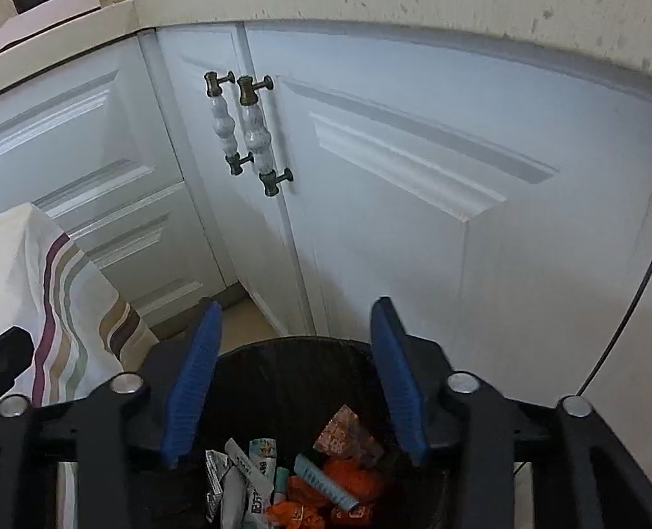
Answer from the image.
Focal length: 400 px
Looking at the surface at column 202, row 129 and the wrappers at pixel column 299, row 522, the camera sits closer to the wrappers at pixel column 299, row 522.
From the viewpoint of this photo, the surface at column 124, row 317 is 516 mm away.
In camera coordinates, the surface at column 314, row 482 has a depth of 363 mm.
